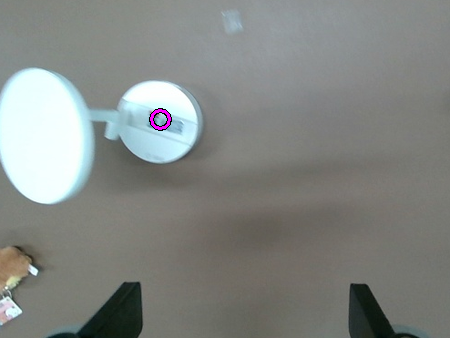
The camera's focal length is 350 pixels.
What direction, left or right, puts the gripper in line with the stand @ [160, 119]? Left
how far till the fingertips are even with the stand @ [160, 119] Approximately 35 cm
